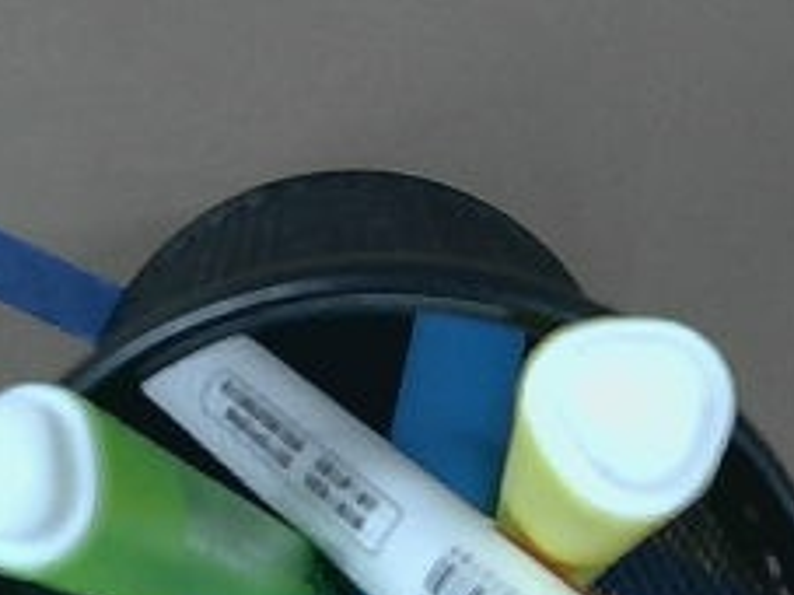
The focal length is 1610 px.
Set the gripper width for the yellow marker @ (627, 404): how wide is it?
0.7 inches.
